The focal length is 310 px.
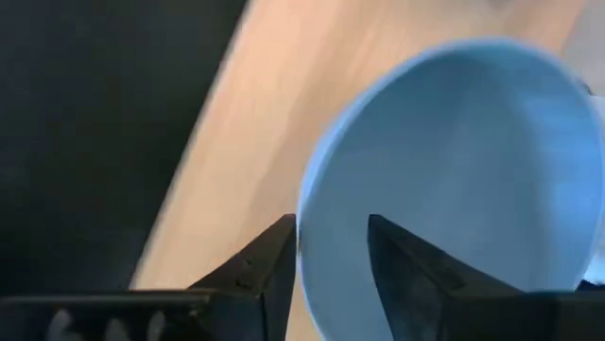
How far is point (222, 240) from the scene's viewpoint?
16.6 centimetres

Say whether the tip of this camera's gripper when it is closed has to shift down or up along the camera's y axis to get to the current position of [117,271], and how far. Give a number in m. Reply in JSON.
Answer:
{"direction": "down", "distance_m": 0.044}

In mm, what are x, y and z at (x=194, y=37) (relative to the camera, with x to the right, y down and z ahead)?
(-66, -81, 181)

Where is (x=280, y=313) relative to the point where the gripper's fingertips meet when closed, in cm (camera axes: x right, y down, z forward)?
(-1.6, 1.5, -3.5)

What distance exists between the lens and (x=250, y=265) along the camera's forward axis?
6.7 centimetres

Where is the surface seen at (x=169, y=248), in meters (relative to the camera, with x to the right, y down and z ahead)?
(-0.071, 0.039, 0.161)

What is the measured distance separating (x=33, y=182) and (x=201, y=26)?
13.3cm

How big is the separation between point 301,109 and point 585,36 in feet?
0.65

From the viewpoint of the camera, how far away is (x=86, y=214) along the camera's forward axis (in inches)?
7.31

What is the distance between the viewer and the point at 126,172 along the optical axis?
0.612ft

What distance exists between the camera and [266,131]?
6.34 inches

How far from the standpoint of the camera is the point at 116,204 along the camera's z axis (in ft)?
0.62

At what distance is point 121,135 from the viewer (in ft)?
0.60

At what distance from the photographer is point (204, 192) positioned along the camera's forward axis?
0.524ft

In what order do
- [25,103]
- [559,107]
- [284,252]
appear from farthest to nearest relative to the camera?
[25,103] → [559,107] → [284,252]

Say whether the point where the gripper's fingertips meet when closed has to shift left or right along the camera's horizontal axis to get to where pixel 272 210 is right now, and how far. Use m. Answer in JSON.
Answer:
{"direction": "left", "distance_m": 0.028}

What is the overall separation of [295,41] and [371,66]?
1.73 inches

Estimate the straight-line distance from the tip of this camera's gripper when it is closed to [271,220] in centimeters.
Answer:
6.8

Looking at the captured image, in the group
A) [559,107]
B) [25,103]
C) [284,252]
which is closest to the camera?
[284,252]

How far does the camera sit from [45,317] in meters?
0.04

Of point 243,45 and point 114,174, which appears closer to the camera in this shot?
point 243,45

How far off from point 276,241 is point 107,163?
153mm

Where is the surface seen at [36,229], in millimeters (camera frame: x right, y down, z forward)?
(-160, 33, 180)

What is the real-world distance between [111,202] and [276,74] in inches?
5.10

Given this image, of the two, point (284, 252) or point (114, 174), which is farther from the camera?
point (114, 174)

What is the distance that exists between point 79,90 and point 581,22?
31.1 cm

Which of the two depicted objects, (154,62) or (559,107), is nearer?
(559,107)
